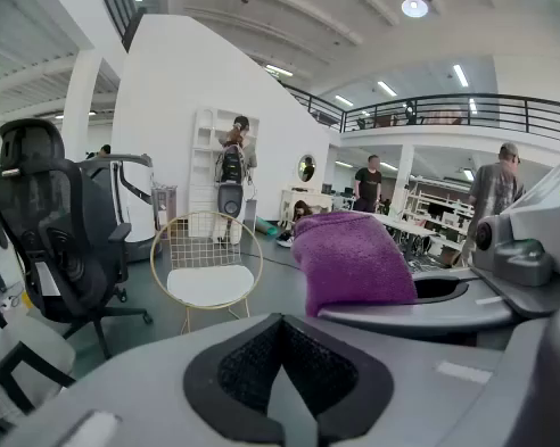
Operator: Distance of the purple cloth at <352, 263> from the lens in centimeters? Return JSON.
Robot: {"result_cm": 11}
Operator: Is the surface at <281, 150> less than 400 cm out from the lens? Return JSON.
Robot: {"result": true}
Operator: Pick the farther one: the surface at <380, 108> or the chair at <205, 270>. Return JSON.
Robot: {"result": "surface at <380, 108>"}
